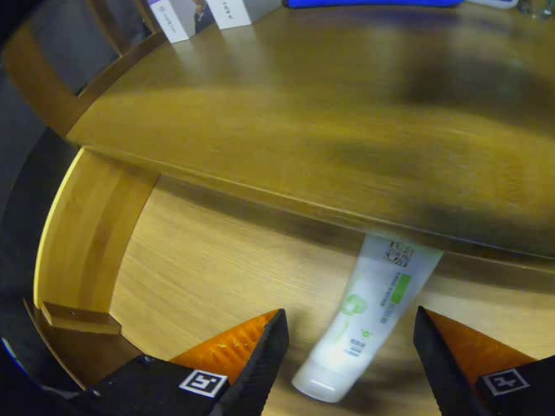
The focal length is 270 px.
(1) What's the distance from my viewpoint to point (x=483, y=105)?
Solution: 7.5cm
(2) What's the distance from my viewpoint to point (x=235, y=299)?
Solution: 19.0cm
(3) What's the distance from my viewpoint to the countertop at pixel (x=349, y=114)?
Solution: 9.2cm
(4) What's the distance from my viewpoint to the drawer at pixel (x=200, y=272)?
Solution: 21.1cm
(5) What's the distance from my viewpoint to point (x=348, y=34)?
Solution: 12.3cm
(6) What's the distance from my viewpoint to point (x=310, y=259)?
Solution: 18.2cm
